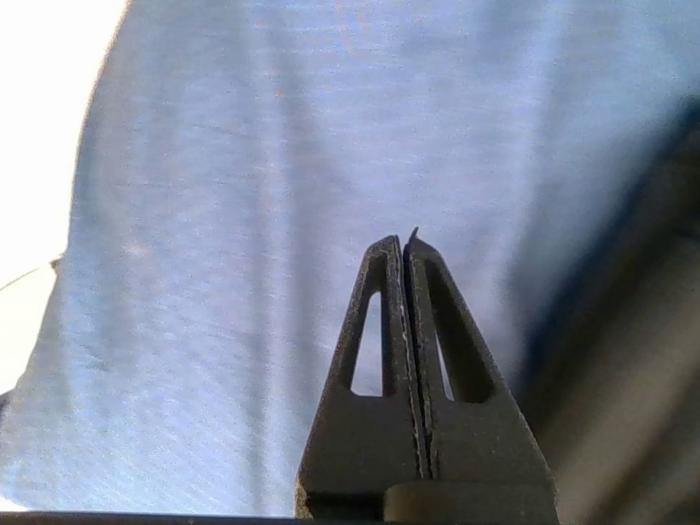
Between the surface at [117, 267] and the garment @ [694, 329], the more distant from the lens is the surface at [117, 267].
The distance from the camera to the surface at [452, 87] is 0.19 m.
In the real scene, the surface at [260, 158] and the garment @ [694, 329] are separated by 0.18 m, point to point.
